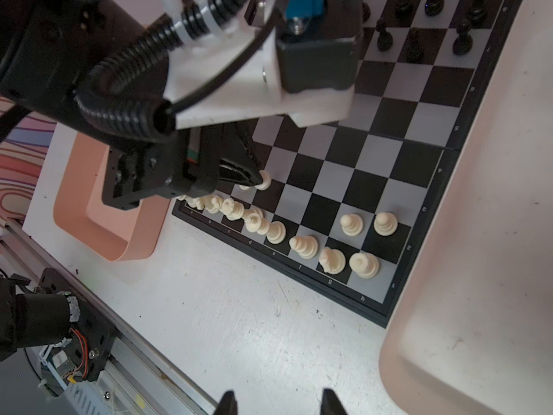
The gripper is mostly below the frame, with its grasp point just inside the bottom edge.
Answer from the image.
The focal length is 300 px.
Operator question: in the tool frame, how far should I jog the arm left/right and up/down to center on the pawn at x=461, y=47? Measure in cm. Aligning the claw with the pawn at x=461, y=47 in the gripper's frame takes 13.4cm to the right and 10.5cm up.
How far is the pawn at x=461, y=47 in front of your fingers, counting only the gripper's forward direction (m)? Roughly 0.178m ahead of the tips.
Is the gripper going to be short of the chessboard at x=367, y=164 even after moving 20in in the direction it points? No
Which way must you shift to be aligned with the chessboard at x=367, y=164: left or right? Right, judging by the image.
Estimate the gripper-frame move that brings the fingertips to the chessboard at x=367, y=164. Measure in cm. Go 7.5cm to the right, 3.1cm up and 16.7cm forward.
